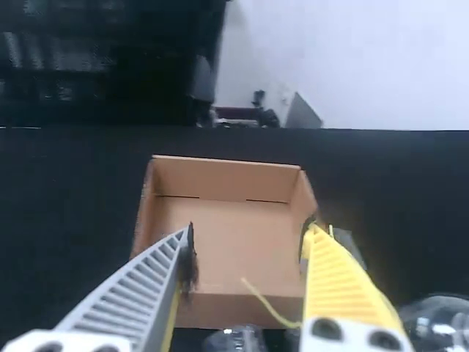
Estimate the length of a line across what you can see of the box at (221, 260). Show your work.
Physical size ≈ 15.9 cm
Opposite edges: (216, 327), (229, 161)
Apparent size = √((229 − 216)² + (327 − 161)²) = 167 px
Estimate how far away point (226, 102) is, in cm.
206.9
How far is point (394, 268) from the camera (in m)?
0.338
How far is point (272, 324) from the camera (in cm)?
25.6
